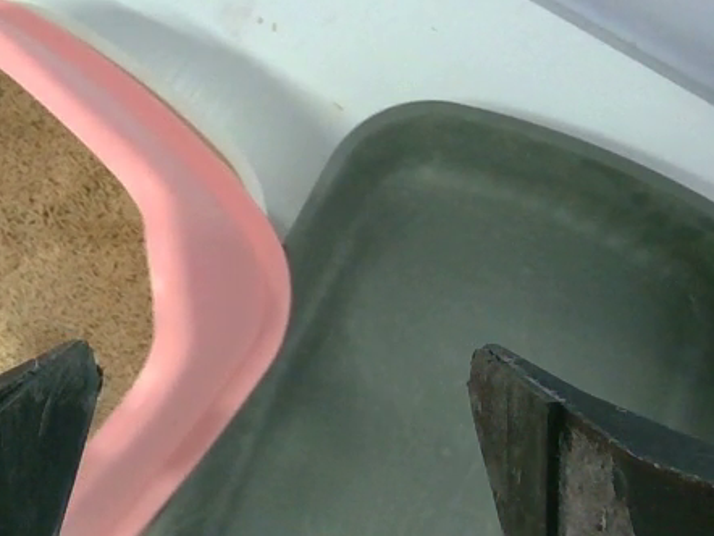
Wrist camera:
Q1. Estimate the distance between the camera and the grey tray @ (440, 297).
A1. 39.3 cm from the camera.

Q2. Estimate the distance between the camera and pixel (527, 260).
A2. 39.5 cm from the camera.

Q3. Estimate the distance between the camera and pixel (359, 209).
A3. 40.0 cm from the camera.

